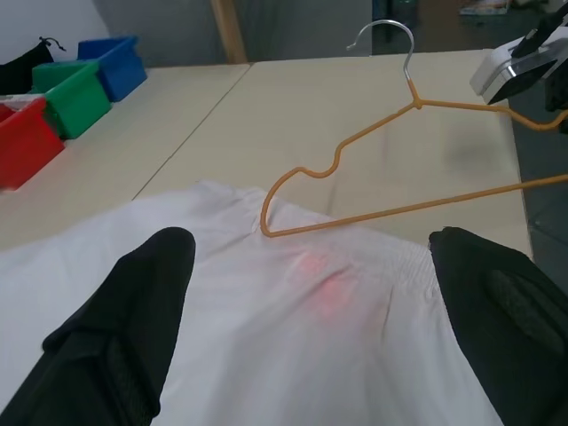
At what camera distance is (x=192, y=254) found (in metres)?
0.101

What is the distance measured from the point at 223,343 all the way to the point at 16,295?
0.708 feet

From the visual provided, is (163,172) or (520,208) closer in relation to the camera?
(520,208)

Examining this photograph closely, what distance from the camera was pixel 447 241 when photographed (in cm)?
9.1

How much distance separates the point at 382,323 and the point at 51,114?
545 millimetres

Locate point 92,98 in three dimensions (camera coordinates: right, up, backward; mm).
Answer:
(-314, 192, -569)

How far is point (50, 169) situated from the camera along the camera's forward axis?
0.491 metres

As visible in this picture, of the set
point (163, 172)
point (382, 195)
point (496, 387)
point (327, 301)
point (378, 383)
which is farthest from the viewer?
point (163, 172)

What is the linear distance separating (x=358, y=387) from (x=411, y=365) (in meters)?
0.035

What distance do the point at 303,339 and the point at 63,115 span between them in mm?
507

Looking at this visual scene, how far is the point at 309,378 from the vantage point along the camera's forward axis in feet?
0.701

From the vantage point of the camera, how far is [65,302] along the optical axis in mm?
298

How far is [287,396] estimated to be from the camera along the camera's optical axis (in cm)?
20.8

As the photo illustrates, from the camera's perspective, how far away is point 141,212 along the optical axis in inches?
14.31

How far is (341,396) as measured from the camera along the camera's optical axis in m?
0.204

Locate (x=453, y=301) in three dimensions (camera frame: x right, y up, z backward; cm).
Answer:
(4.2, -2.2, -8.6)

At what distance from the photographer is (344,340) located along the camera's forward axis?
22.7cm

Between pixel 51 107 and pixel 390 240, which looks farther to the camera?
pixel 51 107

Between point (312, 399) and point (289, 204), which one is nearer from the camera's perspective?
point (312, 399)

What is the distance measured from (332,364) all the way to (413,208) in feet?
0.529

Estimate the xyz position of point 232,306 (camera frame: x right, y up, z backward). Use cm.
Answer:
(-3.8, -6.9, -26.0)

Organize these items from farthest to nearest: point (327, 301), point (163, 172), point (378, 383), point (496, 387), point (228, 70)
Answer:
point (228, 70), point (163, 172), point (327, 301), point (378, 383), point (496, 387)

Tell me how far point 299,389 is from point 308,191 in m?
0.190
